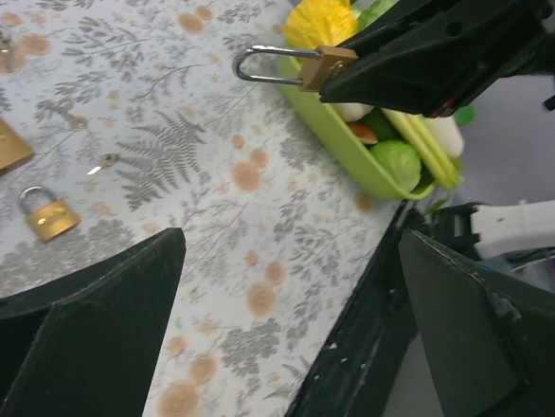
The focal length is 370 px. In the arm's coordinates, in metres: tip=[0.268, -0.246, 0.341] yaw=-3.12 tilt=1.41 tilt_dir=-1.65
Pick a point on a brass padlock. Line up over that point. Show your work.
Brass padlock: at (55, 218)
Going straight down, the gripper lands at: (127, 333)
Offset right in the image ≈ -0.095 m
Offset up in the image ≈ 0.100 m
Image right, in the arm's axes = (cos(yaw), sin(yaw)) = (cos(-3.12), sin(-3.12)) = (-1.000, -0.022)
Image up, in the arm's axes = (-sin(yaw), cos(yaw)) = (0.022, -1.000)
Move = offset right × image right + offset up × image up = -0.095 × (-1.000, -0.022) + 0.100 × (0.022, -1.000) = (0.097, -0.098) m
Target = tip + move = (0.268, -0.246) + (0.097, -0.098) = (0.365, -0.344) m
Length of the move = √(0.097² + (-0.098)²) = 0.138 m
Lined up already (within 0.02 m)? 0.138 ≥ 0.02, so no
